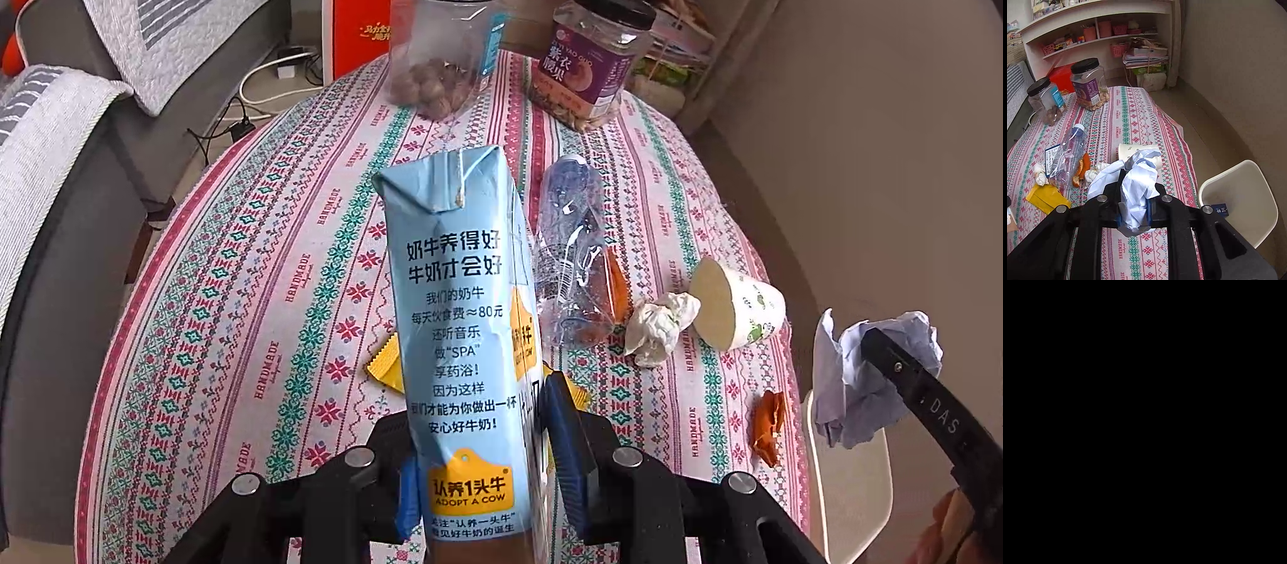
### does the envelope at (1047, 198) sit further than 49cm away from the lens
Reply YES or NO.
NO

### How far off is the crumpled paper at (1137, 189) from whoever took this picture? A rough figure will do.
8cm

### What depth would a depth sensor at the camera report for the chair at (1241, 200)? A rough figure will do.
34cm

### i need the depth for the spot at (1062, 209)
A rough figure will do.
6cm

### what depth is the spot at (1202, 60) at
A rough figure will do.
71cm

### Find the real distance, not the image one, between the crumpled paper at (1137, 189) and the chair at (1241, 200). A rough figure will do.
46cm

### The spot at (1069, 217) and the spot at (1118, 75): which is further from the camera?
the spot at (1118, 75)

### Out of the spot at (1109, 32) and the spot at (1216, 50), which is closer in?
the spot at (1216, 50)

